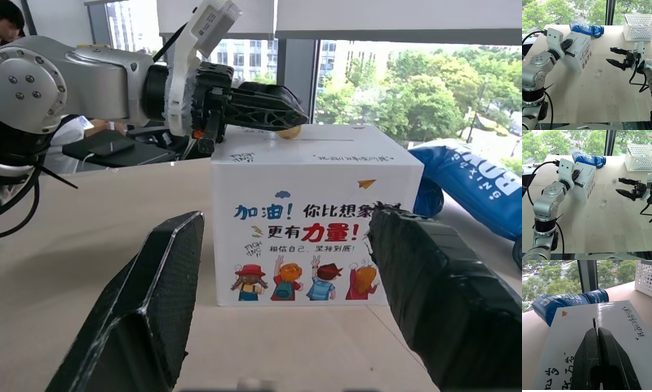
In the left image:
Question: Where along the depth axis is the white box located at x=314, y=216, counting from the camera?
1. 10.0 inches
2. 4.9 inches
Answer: 1. 10.0 inches

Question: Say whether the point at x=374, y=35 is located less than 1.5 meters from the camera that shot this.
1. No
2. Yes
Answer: 2. Yes

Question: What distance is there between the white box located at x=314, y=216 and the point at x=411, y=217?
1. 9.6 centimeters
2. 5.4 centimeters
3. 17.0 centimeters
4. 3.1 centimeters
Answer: 3. 17.0 centimeters

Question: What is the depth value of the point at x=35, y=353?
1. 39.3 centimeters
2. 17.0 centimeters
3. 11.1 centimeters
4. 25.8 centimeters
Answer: 4. 25.8 centimeters

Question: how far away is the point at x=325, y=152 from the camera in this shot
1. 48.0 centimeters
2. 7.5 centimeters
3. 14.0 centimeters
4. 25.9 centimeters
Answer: 4. 25.9 centimeters

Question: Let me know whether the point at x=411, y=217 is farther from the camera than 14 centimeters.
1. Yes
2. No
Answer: 2. No

